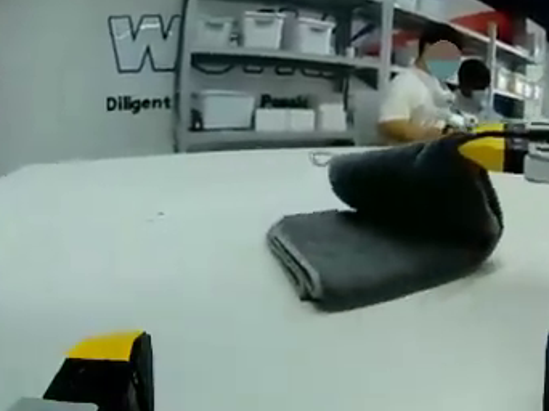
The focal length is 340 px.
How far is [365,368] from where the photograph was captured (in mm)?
193

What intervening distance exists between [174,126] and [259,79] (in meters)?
0.81

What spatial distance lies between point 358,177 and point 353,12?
9.906 feet

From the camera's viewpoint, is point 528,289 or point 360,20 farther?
point 360,20

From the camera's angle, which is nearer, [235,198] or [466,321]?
[466,321]

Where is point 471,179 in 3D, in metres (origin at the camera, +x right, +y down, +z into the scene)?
(0.183, -0.024, 0.280)

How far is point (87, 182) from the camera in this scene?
2.229 feet

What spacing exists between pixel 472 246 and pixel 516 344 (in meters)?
0.14

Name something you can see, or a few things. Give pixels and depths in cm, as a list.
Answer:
- grey towel (379, 236): 34.2 cm
- white table (227, 333): 23.3 cm

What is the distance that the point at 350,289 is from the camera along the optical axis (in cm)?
26.0

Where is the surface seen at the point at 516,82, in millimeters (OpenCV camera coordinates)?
(2865, -1499, 3157)

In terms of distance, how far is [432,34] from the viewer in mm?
1460

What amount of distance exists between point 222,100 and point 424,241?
7.199 feet

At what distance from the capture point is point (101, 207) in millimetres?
507

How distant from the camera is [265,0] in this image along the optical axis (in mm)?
2504

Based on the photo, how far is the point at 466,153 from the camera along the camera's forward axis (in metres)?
0.27

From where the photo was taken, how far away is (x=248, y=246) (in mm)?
382

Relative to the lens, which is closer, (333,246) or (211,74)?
(333,246)
